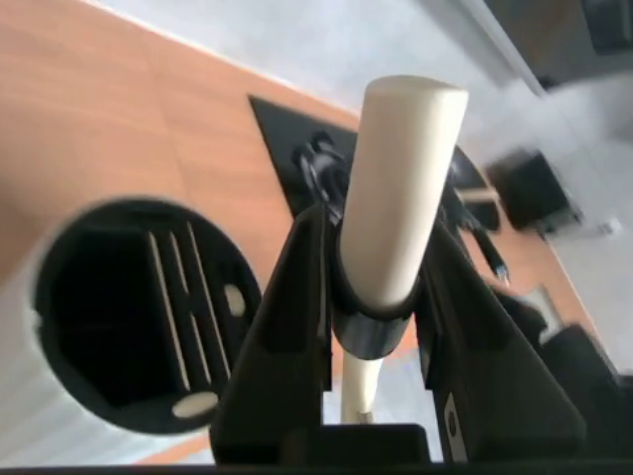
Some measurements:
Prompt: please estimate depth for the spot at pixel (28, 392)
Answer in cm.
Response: 21.4 centimetres

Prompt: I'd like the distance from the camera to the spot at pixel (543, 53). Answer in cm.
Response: 90.4 centimetres

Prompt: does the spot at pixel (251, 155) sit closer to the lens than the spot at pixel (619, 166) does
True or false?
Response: true

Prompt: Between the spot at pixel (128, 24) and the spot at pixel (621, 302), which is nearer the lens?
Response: the spot at pixel (128, 24)

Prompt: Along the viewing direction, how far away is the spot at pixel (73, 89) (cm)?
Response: 50.8 centimetres

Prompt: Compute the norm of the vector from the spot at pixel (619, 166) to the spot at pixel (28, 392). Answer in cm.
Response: 180.5 centimetres

